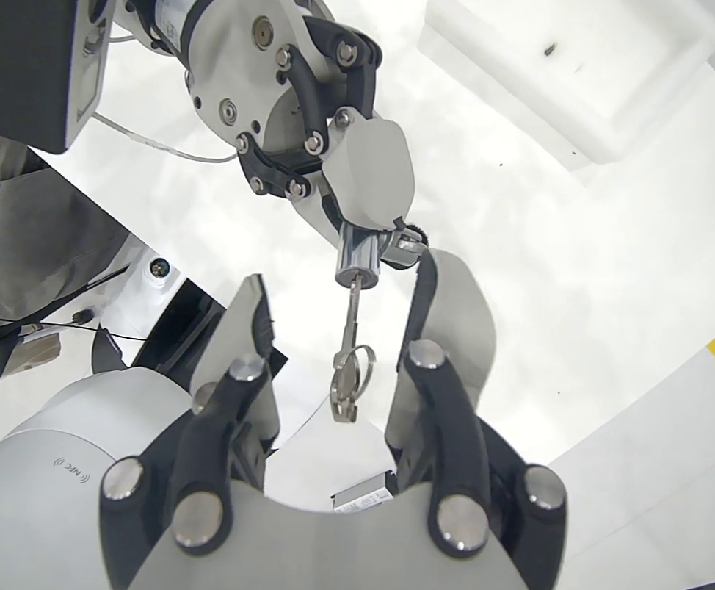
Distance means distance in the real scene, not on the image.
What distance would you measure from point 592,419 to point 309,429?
1053 millimetres

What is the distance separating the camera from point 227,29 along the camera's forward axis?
143 millimetres

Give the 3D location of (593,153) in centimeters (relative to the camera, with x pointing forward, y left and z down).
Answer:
(36.2, -24.8, -14.9)

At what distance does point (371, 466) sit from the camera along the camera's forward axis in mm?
1388

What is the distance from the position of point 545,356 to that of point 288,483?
131.5 cm

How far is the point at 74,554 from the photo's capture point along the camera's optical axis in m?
0.292

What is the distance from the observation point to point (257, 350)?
10.0 centimetres

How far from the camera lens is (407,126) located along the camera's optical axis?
40.2 centimetres

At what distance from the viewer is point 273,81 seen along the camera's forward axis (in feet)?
0.469

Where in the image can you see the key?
[354, 323]

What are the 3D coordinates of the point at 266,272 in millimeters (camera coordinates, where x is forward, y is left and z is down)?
(479, 130, -29)

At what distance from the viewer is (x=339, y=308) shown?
488 millimetres

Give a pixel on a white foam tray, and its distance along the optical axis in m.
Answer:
[569, 51], 0.351 m

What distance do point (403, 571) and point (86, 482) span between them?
0.428 m

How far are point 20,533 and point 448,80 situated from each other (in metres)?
0.595

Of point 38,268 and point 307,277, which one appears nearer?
point 307,277

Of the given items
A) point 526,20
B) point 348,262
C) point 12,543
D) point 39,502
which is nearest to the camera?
point 348,262

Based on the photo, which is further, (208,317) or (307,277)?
(208,317)

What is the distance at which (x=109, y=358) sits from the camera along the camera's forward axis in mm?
868
